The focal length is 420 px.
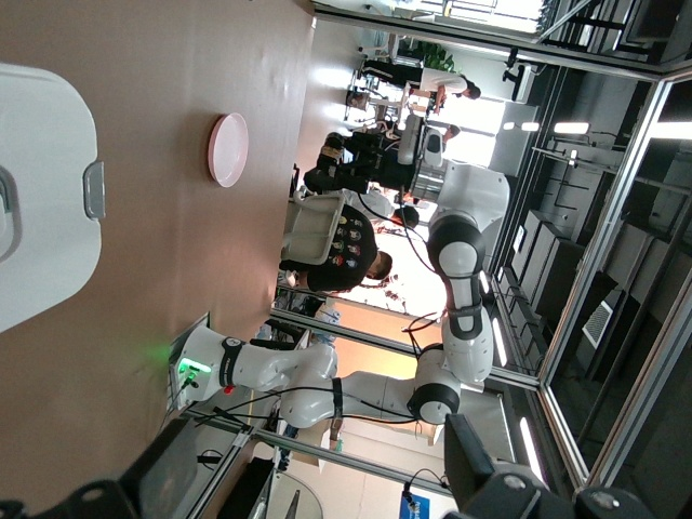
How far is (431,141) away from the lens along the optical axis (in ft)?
2.184

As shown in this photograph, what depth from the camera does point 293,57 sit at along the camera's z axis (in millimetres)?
1373

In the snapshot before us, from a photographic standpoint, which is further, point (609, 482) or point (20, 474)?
point (609, 482)

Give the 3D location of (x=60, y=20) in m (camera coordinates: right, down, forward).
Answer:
(-0.377, -0.318, 0.542)

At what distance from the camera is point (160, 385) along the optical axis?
1.020 meters

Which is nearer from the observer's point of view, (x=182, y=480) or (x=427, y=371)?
(x=182, y=480)

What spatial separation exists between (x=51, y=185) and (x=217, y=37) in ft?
2.140

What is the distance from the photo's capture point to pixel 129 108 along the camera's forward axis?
698mm

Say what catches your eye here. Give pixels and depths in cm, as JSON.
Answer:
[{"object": "box", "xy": [42, 207], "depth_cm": 40.2}, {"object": "pink plate", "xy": [228, 149], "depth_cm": 106.0}]

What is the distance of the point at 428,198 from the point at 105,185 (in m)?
0.534

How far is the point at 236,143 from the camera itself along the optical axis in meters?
1.092

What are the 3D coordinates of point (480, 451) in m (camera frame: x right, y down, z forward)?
(0.038, 0.054, 0.121)

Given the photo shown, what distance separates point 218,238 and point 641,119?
1376mm

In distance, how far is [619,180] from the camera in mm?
1392

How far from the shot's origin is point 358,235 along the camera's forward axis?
2424 millimetres

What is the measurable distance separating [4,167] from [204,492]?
66.16 inches

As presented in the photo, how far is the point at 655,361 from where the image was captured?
934mm

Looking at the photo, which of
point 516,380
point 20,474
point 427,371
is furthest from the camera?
point 516,380
